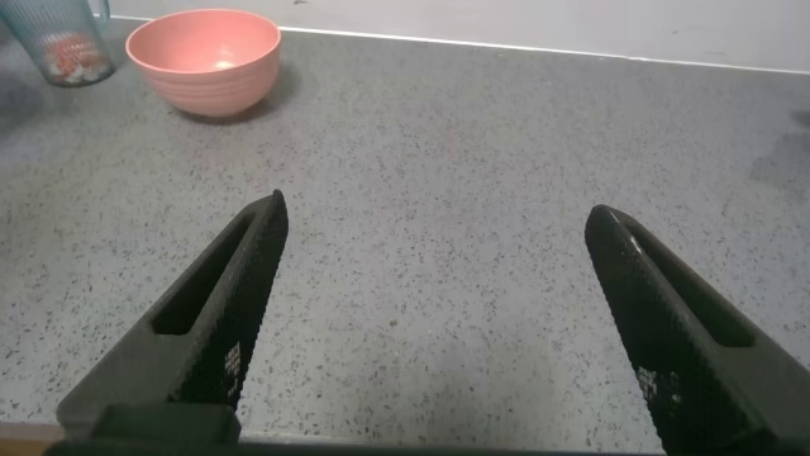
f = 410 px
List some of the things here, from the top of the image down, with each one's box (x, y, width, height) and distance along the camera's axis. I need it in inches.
1. clear blue glass mug: [0, 0, 115, 87], 17.3 in
2. pink bowl: [127, 9, 154, 108], 18.5 in

